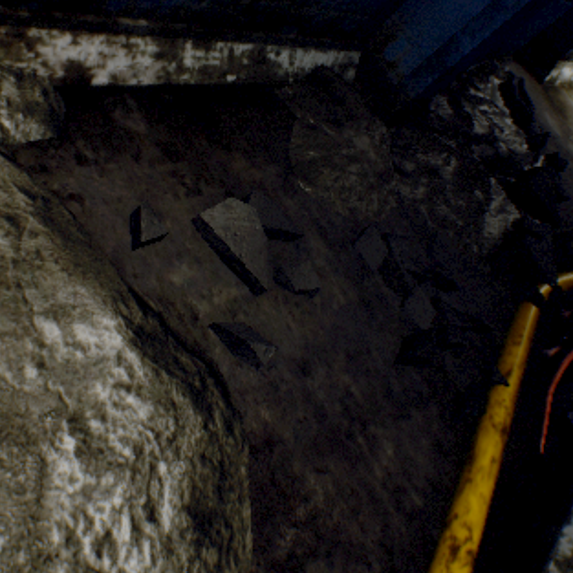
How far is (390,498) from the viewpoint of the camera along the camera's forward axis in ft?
4.70

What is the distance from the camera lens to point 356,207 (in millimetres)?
1876

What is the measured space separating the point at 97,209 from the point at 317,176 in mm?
773

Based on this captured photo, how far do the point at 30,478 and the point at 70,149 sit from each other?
0.70m

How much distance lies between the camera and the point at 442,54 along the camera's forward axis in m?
1.99

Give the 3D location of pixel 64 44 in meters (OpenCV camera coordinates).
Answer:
(-0.50, -0.55, 1.22)

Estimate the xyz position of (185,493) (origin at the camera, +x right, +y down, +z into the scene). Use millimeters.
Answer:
(-170, 328, 1016)

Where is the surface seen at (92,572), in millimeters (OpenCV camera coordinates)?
(-267, 376, 846)

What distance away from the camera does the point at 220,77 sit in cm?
166

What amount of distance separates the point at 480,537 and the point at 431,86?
1421 mm

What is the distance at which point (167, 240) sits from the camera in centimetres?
132

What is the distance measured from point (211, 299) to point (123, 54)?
2.11ft

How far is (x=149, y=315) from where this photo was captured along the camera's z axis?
1.16m

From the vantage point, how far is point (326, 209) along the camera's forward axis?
70.7 inches

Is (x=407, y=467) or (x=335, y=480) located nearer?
(x=335, y=480)

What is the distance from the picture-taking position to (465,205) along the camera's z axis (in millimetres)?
2274

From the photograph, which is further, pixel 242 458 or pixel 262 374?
pixel 262 374

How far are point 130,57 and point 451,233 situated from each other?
53.1 inches

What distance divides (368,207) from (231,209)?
641 mm

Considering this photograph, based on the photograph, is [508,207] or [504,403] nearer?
[504,403]

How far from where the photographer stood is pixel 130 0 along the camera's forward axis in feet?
4.12

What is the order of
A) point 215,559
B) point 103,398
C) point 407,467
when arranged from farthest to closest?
1. point 407,467
2. point 215,559
3. point 103,398

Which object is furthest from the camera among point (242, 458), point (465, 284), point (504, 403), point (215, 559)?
point (465, 284)
